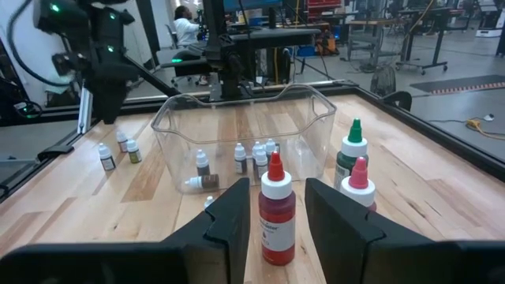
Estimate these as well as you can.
Fingertips to the red bottle located at (275,213): how far?
About 125 millimetres.
